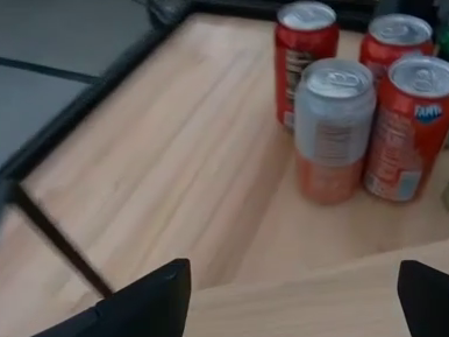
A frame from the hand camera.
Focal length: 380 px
Q1. To stop the orange can seen at (410, 114) from being pushed sideways into the silver-and-orange can seen at (332, 132), which side of the orange can seen at (410, 114) should a stopper go on, right or left, as the camera sees it? Return JSON.
A1. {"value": "left"}

Q2. Which direction, right or left, must x grow across the image so that the orange can seen at (410, 114) gets a larger x than the silver-and-orange can seen at (332, 132)? Return JSON.
A2. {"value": "right"}

